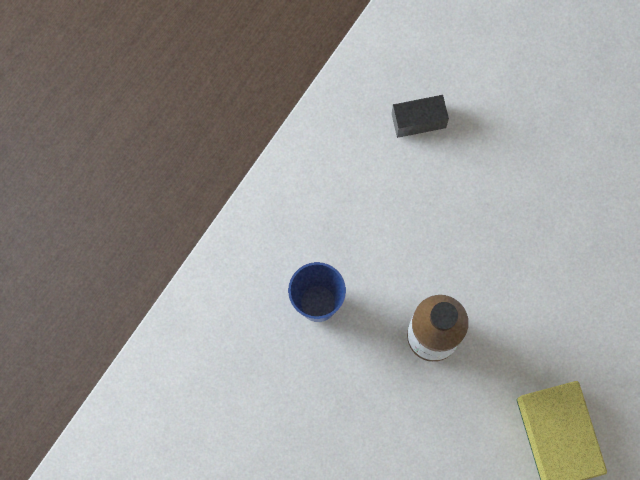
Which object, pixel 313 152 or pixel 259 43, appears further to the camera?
pixel 259 43

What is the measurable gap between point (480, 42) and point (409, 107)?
14.4 centimetres

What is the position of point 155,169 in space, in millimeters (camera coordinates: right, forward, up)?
(-307, 2122, 131)

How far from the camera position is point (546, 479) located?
1.316 metres

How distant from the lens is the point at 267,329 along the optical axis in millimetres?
1392

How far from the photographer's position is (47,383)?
2032mm

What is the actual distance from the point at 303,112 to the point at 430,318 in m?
0.355

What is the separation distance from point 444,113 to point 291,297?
1.014 ft

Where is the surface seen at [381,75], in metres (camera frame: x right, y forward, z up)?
(0.079, 1.467, 0.212)

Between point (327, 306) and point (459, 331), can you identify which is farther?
point (327, 306)

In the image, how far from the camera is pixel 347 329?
139.1 centimetres

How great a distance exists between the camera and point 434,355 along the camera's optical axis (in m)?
1.327

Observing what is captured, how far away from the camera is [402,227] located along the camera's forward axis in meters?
1.420

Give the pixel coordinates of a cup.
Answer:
(317, 291)

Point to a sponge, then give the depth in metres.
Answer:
(561, 433), 1.327 metres

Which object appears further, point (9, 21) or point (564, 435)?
point (9, 21)

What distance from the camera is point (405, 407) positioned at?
1368mm

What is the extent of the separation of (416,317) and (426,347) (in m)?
0.038

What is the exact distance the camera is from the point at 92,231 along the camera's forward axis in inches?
82.53
